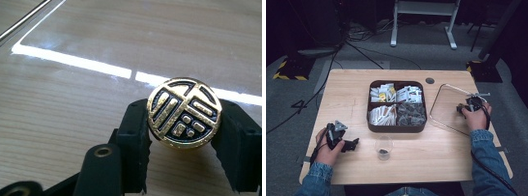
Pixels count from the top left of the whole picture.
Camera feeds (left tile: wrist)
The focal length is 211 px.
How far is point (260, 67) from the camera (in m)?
0.148
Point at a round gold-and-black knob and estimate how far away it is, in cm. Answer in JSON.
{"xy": [184, 113], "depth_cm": 9.0}
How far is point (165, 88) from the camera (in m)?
0.095
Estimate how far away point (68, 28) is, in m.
0.167
